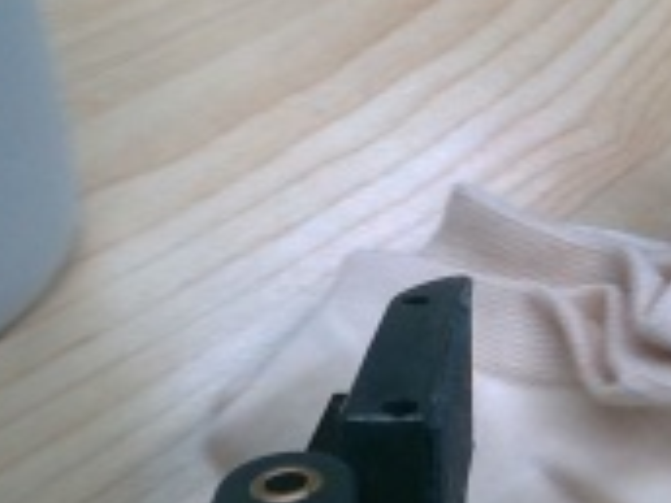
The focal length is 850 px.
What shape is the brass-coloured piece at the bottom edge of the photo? A round ring
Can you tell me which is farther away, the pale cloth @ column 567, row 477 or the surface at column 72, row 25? The surface at column 72, row 25
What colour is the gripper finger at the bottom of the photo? Black
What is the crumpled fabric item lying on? The fabric item is lying on a light surface with a wood-grain pattern.
